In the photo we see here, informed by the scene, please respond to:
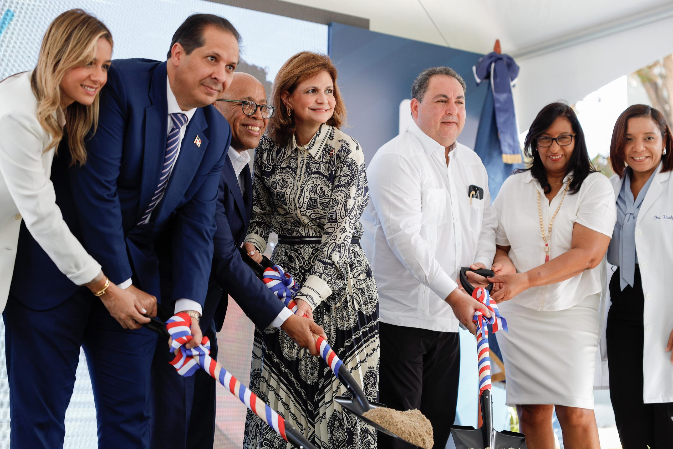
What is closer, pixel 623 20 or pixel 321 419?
pixel 321 419

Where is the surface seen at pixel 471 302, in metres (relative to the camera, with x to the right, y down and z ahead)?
(0.55, 0.32, 2.32)

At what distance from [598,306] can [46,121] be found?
8.41 feet

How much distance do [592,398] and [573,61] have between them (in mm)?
2387

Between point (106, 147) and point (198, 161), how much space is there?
32cm

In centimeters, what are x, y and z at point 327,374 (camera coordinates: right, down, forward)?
(-4, 58, 221)

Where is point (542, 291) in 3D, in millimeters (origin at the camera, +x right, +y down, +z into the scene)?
(1012, 330, 2814)

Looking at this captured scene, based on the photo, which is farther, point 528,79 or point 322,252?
point 528,79

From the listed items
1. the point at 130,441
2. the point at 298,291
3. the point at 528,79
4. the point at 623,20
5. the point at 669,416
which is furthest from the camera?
the point at 528,79

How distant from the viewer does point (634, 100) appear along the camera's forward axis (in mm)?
4016

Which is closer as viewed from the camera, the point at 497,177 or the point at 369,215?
the point at 369,215

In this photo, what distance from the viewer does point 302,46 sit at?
3771mm

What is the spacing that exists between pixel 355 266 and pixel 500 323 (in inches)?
27.0

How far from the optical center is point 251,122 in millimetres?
2375

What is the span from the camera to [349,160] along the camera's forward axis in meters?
2.27

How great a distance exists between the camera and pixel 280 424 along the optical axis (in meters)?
1.50

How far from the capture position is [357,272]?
2.33 m

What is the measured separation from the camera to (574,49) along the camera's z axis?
4043 mm

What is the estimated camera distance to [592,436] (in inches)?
107

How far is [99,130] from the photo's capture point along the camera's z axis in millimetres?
1751

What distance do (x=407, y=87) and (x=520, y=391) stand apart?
224 centimetres

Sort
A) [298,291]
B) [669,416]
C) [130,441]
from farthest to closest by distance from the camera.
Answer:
[669,416] → [298,291] → [130,441]

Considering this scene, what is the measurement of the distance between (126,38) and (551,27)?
9.39 feet
